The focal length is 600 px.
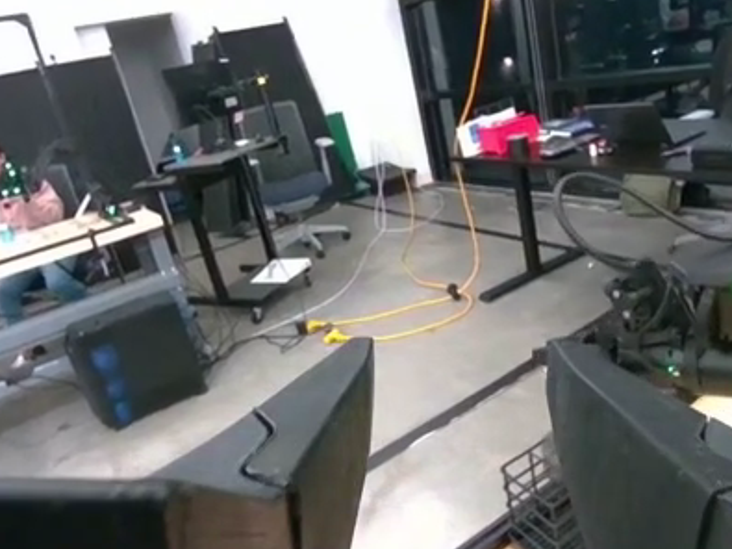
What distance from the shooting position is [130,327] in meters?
2.697

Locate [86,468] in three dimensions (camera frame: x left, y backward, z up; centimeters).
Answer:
(113.6, -252.8, -79.0)

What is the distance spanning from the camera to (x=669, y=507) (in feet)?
0.207

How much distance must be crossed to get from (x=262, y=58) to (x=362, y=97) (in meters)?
0.948

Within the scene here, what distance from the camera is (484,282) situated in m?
3.352

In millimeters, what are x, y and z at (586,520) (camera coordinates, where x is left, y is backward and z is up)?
(-32, -86, -36)

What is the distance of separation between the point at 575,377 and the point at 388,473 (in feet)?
6.888

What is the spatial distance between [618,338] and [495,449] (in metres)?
1.643

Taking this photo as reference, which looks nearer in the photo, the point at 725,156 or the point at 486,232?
the point at 725,156

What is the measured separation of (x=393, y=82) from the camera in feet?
17.811

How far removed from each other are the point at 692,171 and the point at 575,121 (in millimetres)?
1079

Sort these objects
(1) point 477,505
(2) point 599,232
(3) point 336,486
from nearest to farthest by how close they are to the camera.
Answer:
1. (3) point 336,486
2. (1) point 477,505
3. (2) point 599,232

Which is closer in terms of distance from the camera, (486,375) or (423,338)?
(486,375)

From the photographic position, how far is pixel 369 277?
3831 millimetres

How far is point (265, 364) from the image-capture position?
9.965 feet

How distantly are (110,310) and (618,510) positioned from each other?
2976mm

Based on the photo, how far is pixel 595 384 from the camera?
0.082 m

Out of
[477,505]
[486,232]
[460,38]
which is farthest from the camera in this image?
[460,38]

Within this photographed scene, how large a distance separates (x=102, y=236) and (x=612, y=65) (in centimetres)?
319.8

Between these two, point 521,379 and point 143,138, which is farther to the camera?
point 143,138

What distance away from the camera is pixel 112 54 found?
477.6cm

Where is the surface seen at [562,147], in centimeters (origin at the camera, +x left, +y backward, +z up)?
(-85.1, -252.6, 54.8)

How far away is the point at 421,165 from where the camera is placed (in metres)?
5.683
